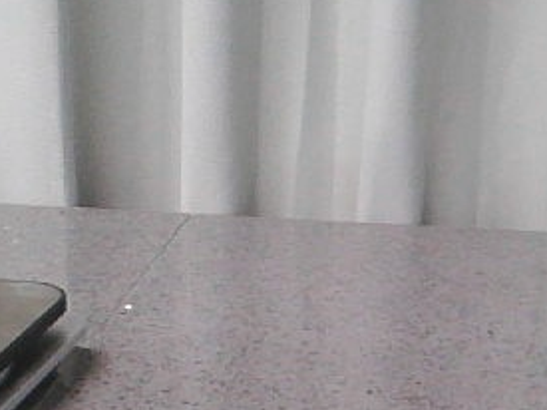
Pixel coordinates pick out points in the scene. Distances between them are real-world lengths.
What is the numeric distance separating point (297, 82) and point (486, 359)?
1.033ft

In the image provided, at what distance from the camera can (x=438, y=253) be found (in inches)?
25.52

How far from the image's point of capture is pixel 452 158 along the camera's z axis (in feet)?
2.366

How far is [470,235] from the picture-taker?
69.4 centimetres

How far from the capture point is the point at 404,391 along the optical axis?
435mm

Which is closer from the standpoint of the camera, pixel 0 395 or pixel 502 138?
pixel 0 395

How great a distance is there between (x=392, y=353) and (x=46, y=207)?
0.353 metres

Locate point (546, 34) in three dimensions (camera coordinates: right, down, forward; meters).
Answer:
(0.193, -0.120, 0.692)

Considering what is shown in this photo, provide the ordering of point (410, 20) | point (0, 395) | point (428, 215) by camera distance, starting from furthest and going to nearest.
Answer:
point (428, 215), point (410, 20), point (0, 395)

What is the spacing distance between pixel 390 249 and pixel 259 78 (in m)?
0.168

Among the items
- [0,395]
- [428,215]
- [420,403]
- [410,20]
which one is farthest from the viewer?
[428,215]

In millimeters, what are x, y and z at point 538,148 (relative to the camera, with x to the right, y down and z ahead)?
(194, -41, 712)

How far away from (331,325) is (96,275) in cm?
15.5

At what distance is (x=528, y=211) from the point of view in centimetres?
72.1

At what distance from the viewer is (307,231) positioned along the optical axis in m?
0.691

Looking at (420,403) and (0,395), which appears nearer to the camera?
(0,395)

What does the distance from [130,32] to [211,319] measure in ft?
0.972

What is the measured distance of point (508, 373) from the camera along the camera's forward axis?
45.6 centimetres

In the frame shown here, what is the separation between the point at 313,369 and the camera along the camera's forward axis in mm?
457

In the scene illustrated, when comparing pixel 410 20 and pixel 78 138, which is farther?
pixel 78 138

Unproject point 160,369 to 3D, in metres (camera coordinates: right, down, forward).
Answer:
(-0.052, 0.076, 0.454)

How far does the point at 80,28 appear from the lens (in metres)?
0.721

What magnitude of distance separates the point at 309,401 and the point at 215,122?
33.4 cm
